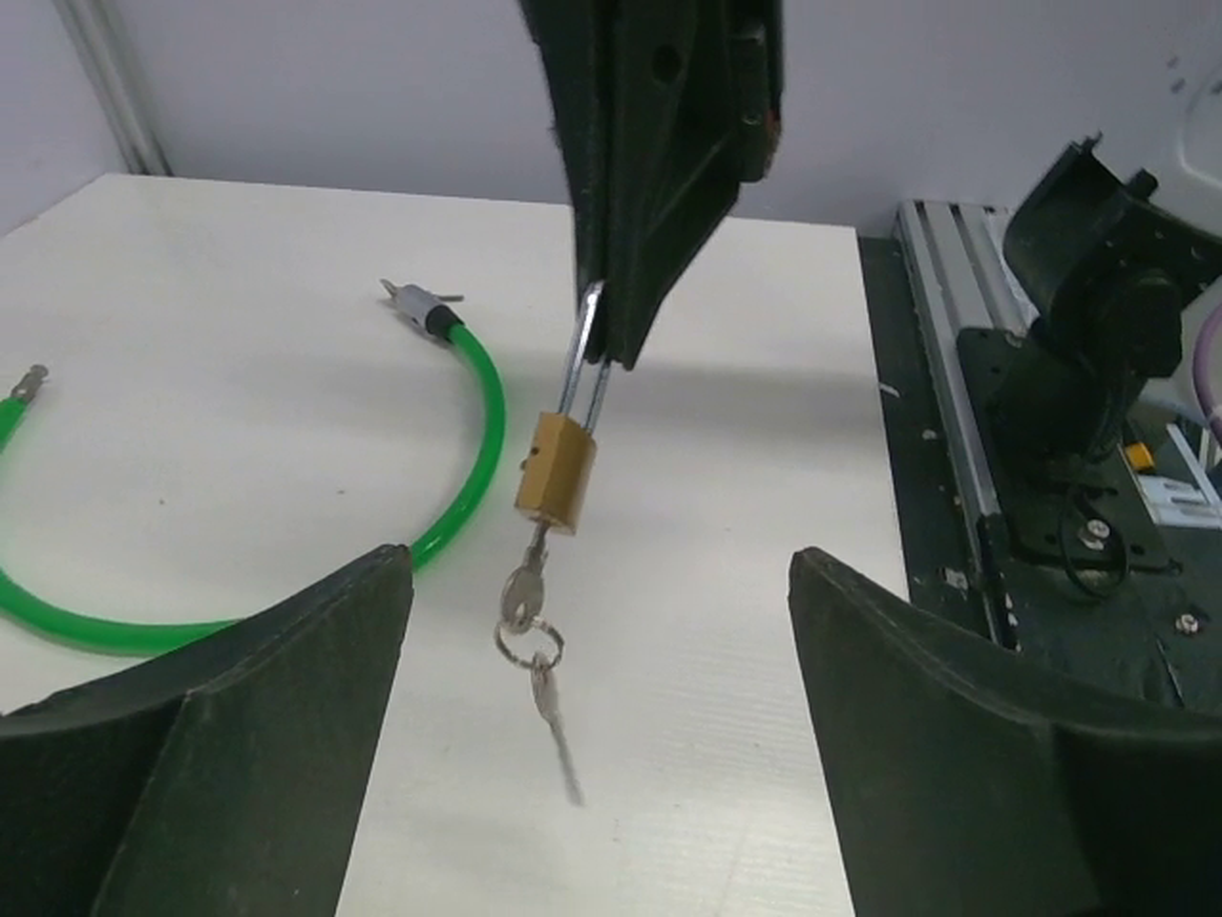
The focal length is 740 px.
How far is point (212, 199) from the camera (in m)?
0.66
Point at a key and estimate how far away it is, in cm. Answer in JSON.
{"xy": [541, 698], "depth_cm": 30.3}
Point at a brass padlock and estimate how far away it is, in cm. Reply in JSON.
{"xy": [558, 467], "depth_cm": 18.9}
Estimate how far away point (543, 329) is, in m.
0.51
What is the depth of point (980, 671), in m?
0.09
